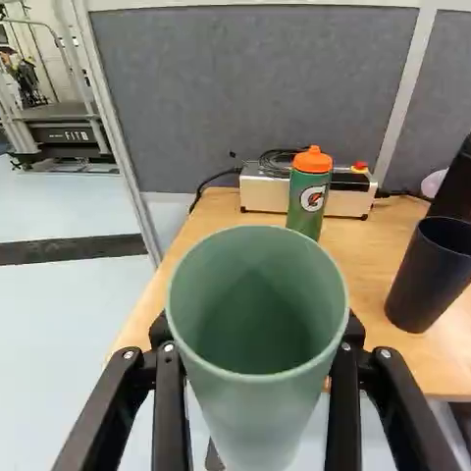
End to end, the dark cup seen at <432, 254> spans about 7.0 inches.
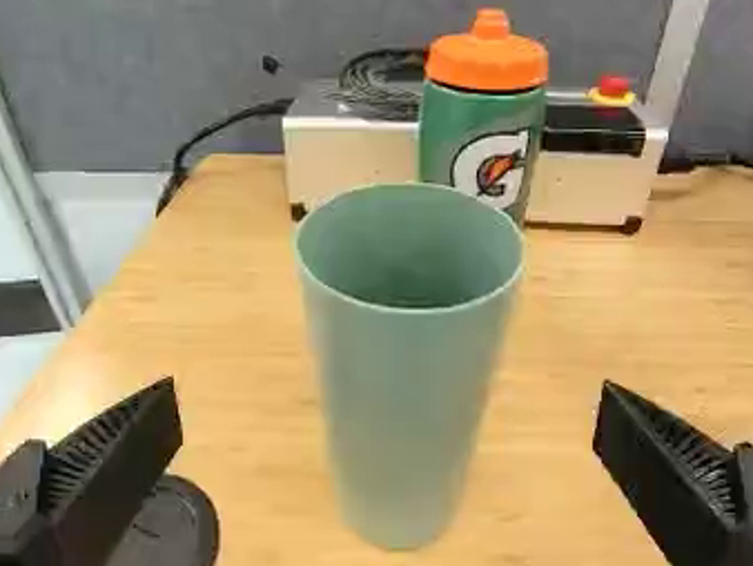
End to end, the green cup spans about 6.5 inches.
